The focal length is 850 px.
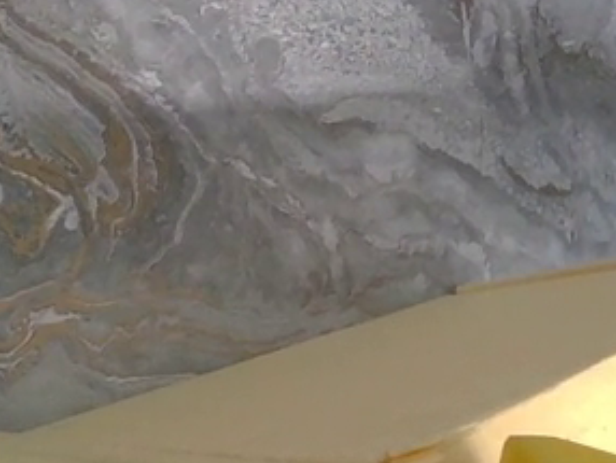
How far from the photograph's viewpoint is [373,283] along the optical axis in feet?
0.793

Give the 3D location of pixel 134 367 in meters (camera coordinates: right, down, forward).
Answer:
(-0.039, 0.030, 0.187)

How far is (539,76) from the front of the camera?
0.320 metres

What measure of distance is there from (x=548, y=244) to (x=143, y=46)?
16.4 cm

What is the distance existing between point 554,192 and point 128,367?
183 mm

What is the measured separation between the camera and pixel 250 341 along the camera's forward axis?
210 mm

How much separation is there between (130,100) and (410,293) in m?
0.101

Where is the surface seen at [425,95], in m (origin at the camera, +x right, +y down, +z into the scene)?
(0.037, -0.044, 0.274)

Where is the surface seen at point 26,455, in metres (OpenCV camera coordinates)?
(-0.047, 0.037, 0.141)

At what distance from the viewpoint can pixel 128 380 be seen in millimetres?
186

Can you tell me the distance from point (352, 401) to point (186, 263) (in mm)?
85

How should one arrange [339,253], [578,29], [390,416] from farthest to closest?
[578,29] > [339,253] > [390,416]

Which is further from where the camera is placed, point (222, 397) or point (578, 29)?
point (578, 29)

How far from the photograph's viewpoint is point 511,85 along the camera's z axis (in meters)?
0.307

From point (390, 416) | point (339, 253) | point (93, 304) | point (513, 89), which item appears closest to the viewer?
point (390, 416)

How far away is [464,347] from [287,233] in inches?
3.13

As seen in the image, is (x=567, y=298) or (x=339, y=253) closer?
(x=567, y=298)

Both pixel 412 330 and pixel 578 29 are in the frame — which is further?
pixel 578 29

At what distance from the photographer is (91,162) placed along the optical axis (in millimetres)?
190

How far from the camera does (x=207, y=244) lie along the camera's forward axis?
20.7 centimetres

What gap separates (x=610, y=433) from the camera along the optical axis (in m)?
0.118

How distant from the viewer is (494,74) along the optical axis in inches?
11.88

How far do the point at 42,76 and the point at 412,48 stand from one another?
0.132 meters
